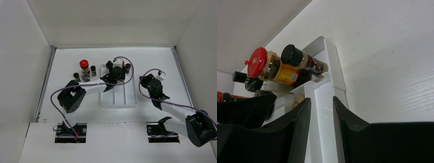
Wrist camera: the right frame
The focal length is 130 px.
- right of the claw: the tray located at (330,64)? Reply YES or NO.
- YES.
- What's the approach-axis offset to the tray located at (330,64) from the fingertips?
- About 11.8 centimeters along the axis.
